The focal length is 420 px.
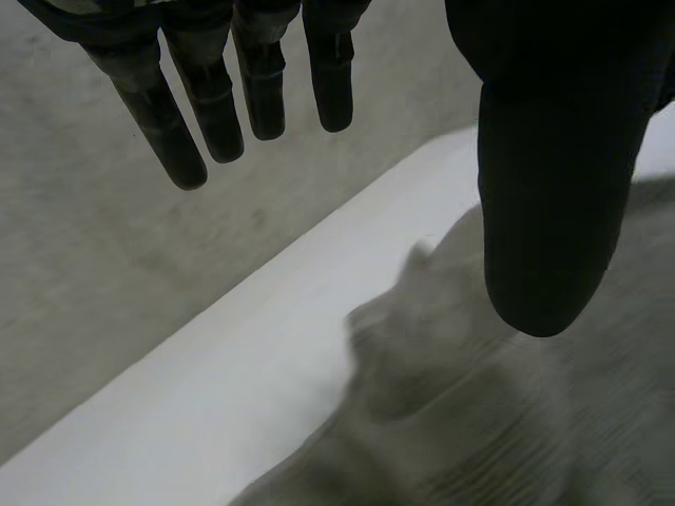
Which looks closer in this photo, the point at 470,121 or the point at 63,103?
the point at 63,103

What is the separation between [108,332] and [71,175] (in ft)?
0.728

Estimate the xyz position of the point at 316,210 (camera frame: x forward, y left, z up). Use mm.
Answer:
(771, 40, 86)

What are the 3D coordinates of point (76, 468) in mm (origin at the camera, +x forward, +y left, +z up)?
(397, 253, -206)

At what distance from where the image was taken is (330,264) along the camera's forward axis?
53.5 centimetres

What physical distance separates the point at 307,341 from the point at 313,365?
44mm

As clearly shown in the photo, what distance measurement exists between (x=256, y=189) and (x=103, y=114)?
24.5 centimetres

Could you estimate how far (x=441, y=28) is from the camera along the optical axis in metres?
0.953

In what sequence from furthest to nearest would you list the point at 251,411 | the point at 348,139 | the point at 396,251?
the point at 348,139 → the point at 396,251 → the point at 251,411

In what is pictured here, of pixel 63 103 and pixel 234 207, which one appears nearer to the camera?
pixel 63 103

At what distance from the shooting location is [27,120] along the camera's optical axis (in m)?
0.527

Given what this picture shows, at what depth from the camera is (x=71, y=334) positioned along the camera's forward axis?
55.6 cm

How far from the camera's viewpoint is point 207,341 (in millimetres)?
522

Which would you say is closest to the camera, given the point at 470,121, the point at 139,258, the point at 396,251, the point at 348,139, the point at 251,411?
the point at 251,411

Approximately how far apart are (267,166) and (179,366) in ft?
1.210

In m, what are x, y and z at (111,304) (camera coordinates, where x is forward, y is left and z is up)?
(0.584, 0.322, -0.068)

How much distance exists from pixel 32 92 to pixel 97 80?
0.080 meters

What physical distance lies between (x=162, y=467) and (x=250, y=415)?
0.263 feet

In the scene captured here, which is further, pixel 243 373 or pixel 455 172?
pixel 455 172

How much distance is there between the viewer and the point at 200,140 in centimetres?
64.7

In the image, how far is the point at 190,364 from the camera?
483mm

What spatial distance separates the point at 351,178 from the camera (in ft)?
2.674

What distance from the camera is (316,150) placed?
0.770m
